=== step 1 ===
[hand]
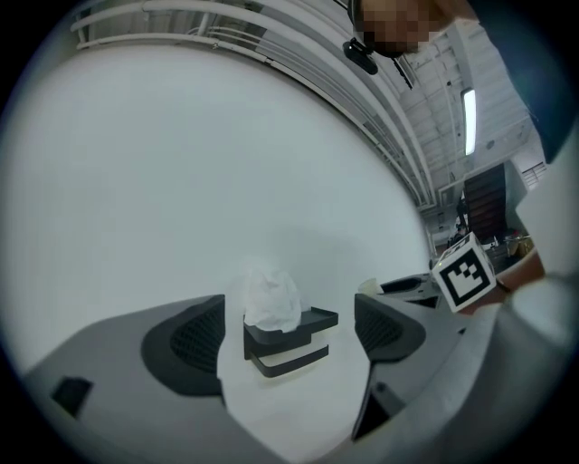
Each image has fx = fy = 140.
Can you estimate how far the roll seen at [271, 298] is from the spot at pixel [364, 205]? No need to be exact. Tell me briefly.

0.63 m or so.

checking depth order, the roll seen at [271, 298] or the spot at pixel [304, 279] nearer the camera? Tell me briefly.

The roll seen at [271, 298], it seems.

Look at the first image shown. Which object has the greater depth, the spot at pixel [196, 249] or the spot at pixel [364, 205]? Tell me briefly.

the spot at pixel [364, 205]

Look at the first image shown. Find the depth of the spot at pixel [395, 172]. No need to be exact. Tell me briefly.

1.69 m from the camera.

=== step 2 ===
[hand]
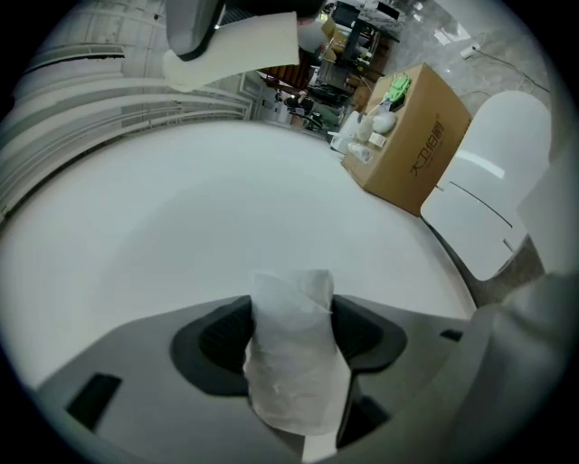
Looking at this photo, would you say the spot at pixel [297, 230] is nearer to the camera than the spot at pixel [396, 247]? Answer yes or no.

yes

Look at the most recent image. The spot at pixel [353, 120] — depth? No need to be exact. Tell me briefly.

Close to 1.41 m.

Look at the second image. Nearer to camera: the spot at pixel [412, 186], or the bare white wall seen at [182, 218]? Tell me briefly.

The bare white wall seen at [182, 218], I think.

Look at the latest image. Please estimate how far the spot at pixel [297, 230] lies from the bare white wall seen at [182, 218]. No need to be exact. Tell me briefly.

My estimate is 0.24 m.

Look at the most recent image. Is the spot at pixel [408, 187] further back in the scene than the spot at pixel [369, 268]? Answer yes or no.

yes

